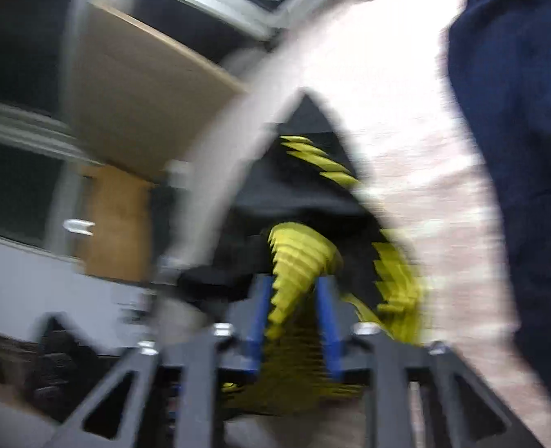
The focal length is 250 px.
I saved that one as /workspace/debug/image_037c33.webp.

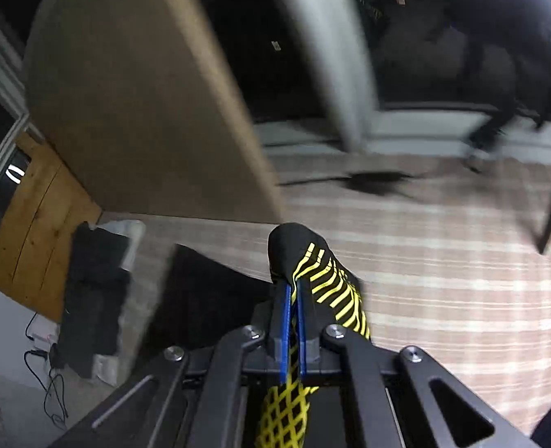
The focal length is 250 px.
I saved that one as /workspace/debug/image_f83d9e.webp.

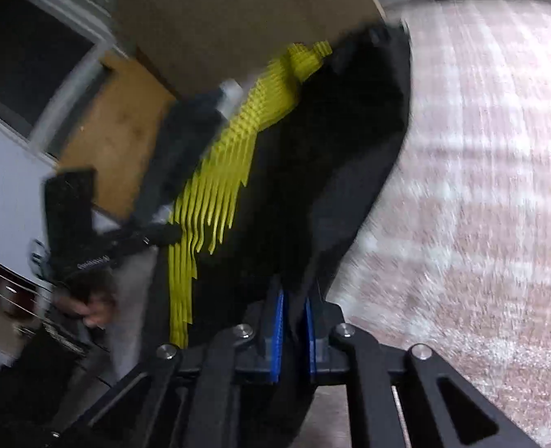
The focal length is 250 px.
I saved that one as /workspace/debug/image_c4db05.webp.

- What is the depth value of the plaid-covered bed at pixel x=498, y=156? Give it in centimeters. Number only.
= 11.9
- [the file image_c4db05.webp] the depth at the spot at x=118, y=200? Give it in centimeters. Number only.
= 57.7
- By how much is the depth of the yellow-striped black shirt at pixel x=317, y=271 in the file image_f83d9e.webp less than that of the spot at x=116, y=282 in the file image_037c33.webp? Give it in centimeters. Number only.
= 59.9
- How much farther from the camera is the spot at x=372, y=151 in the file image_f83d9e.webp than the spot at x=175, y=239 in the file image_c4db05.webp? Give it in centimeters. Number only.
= 7.2
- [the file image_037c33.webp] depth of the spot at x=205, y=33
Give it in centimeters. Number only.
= 42.8
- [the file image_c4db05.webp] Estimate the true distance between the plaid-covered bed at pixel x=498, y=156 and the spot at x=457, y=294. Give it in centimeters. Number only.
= 10.1
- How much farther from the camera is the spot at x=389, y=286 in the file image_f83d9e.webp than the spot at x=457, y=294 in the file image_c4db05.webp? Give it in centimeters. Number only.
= 13.0
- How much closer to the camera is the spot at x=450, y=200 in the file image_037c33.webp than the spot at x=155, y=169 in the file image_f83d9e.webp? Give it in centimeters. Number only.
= 19.8
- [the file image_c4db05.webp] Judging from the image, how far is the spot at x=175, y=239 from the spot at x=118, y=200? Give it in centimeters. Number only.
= 44.9
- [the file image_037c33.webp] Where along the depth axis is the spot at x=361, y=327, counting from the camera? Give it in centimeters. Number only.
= 8.0
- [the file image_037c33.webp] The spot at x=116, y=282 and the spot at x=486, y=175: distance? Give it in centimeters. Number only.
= 95.6
